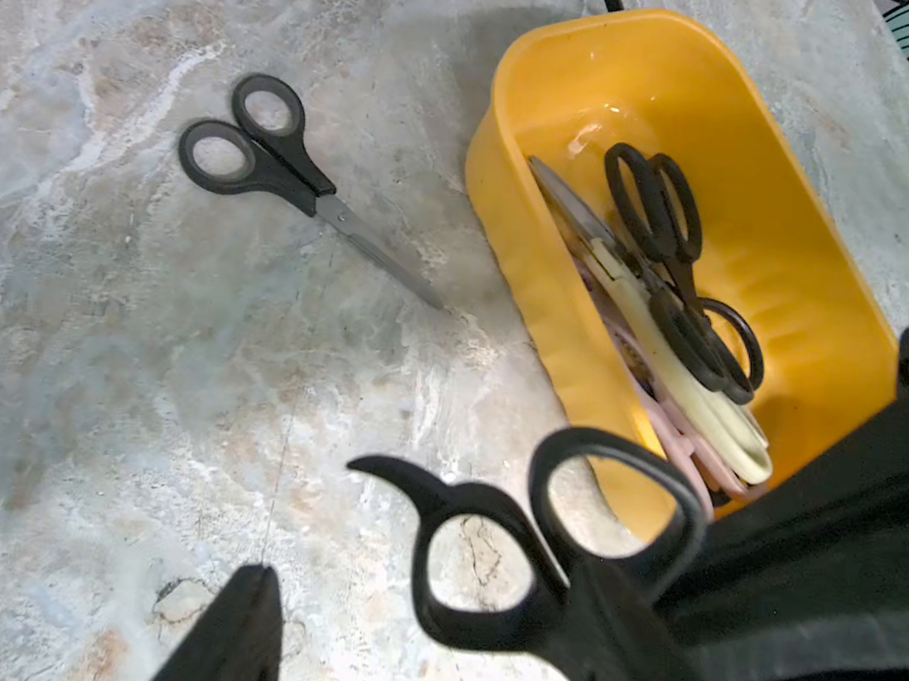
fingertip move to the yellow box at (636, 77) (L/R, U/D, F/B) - 4.8 inches right, then 1.5 inches up, then 10.5 inches forward
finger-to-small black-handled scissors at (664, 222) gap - 10.0 inches
